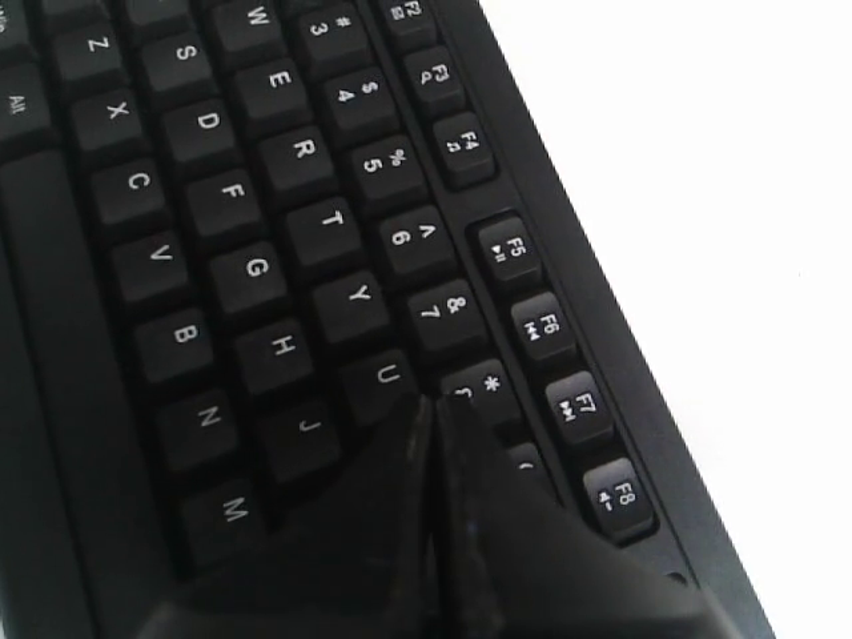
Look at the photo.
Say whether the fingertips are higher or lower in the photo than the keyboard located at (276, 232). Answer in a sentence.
In the photo, the fingertips appear lower than the keyboard located at (276, 232).
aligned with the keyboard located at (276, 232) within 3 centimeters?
no
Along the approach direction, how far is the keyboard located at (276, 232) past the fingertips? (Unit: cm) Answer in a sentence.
Only counting the approach direction, the keyboard located at (276, 232) is forward of the fingertip plane by 4.3 centimeters.
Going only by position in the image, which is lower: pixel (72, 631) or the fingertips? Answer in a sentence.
Pixel (72, 631) is lower in the image.
